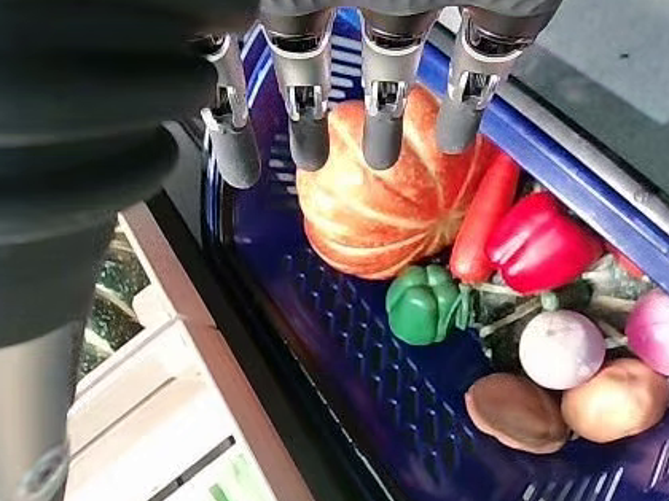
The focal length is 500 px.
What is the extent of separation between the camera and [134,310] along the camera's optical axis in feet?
1.478

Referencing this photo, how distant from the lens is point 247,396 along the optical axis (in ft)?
1.328

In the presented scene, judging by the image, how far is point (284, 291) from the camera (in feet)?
1.734

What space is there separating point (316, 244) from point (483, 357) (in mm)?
223

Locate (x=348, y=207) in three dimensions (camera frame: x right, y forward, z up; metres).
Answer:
(0.013, 0.464, 0.039)

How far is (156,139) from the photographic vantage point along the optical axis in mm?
64

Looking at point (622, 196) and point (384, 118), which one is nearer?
point (384, 118)

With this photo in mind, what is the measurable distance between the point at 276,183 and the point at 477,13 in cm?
44.7

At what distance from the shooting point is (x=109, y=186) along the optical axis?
58 millimetres

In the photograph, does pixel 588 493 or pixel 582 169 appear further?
pixel 588 493

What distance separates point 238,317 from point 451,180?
0.765 feet

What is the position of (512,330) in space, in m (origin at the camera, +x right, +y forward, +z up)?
(0.184, 0.515, -0.082)

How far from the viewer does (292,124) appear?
0.164 m

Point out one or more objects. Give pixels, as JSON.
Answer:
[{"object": "pumpkin", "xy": [383, 205]}]

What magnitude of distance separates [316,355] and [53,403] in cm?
42.0

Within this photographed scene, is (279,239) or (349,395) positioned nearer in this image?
(349,395)

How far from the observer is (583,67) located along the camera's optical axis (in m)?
0.633

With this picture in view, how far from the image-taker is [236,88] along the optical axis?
13.2cm
